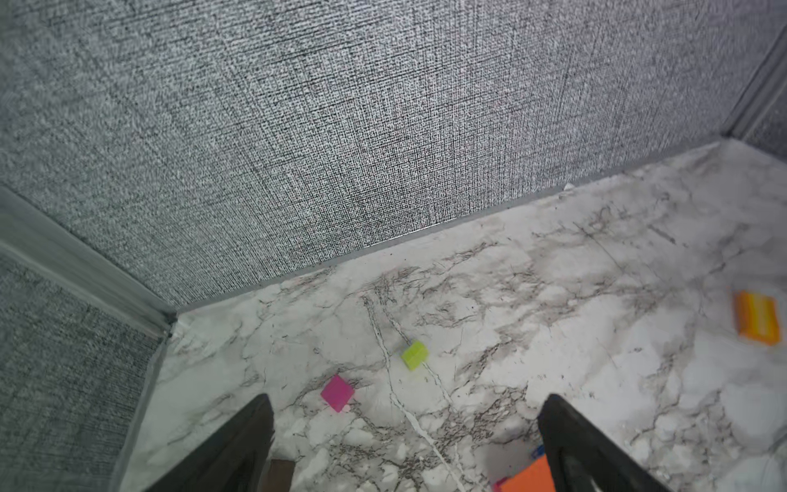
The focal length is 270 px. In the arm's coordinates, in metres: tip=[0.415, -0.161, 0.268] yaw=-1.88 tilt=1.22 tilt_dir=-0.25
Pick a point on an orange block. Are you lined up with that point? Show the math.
Orange block: pixel (537, 475)
Where the gripper would land, going straight down: (441, 488)
Offset right in the picture ≈ 0.039 m
Offset up in the picture ≈ -0.017 m (measured in the arm's xy plane; from this camera angle, the point appears above the landing spot)
Picture right, in the arm's axes = (cos(yaw), sin(yaw)) = (cos(-1.88), sin(-1.88)) = (-0.304, -0.953)
Picture up, in the arm's axes = (-sin(yaw), cos(yaw)) = (0.953, -0.304)
Move = offset right × picture right + offset up × picture up = 0.039 × (-0.304, -0.953) + (-0.017) × (0.953, -0.304) = (-0.028, -0.032) m
Target = tip + move = (0.415, -0.161) + (-0.028, -0.032) = (0.387, -0.193) m
Distance to move = √((-0.028)² + (-0.032)²) = 0.043 m
Lined up (within 0.02 m)? 0.043 ≥ 0.02, so no
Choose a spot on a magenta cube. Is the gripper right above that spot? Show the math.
Magenta cube: pixel (337, 393)
Where the gripper would land, going straight down: (441, 488)
Offset right in the picture ≈ -0.122 m
Offset up in the picture ≈ 0.090 m
Picture right, in the arm's axes = (cos(yaw), sin(yaw)) = (cos(-1.88), sin(-1.88)) = (-0.304, -0.953)
Picture up, in the arm's axes = (-sin(yaw), cos(yaw)) = (0.953, -0.304)
Move = offset right × picture right + offset up × picture up = -0.122 × (-0.304, -0.953) + 0.090 × (0.953, -0.304) = (0.123, 0.089) m
Target = tip + move = (0.415, -0.161) + (0.123, 0.089) = (0.538, -0.072) m
Distance to move = √(0.123² + 0.089²) = 0.152 m
Lined up (within 0.02 m)? 0.152 ≥ 0.02, so no
